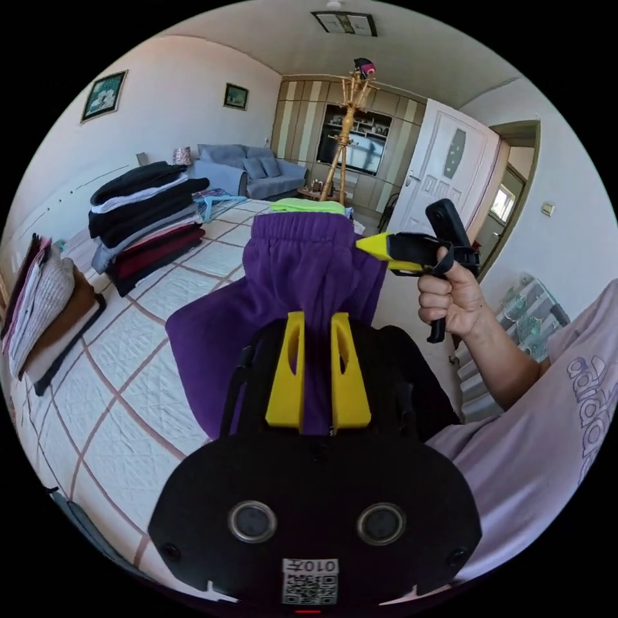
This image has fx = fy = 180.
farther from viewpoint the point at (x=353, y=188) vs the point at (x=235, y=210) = The point at (x=353, y=188).
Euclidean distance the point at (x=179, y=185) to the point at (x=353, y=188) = 4347 millimeters.
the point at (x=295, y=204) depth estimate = 902 millimeters.
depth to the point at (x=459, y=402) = 1026 millimeters.
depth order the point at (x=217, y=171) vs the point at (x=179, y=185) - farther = The point at (x=217, y=171).
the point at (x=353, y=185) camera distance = 3547 millimeters.
